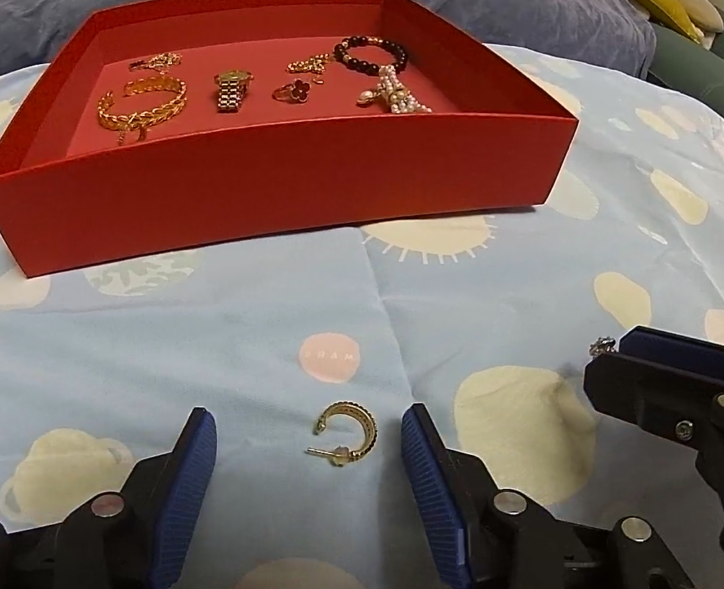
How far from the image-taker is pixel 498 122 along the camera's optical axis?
15.8cm

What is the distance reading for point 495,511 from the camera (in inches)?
2.94

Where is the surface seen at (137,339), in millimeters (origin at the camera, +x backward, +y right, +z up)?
(-134, -74, -15)

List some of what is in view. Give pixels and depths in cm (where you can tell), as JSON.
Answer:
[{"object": "gold bracelet", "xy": [141, 105]}, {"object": "watch", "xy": [230, 89], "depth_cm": 22.9}, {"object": "red tray", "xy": [279, 183], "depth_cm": 15.2}, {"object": "dark bead bracelet", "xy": [371, 54]}, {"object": "gold hoop earring", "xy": [346, 435]}, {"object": "patterned tablecloth", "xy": [164, 328], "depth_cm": 13.9}]

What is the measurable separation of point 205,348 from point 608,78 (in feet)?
1.627

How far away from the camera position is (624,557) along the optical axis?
5.9 centimetres

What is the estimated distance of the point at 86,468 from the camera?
0.103 m

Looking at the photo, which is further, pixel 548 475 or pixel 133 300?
pixel 133 300

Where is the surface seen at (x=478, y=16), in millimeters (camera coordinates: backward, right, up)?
(-739, 245, 546)

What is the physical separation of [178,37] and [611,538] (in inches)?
14.97

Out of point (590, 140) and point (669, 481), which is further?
point (590, 140)

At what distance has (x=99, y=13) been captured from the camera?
244 millimetres

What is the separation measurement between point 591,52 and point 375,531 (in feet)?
3.640

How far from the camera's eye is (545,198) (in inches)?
7.95

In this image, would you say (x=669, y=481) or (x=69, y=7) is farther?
(x=69, y=7)

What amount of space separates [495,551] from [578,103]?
1.206 feet

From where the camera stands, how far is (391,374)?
0.140m

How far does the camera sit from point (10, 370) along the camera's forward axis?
4.57 inches
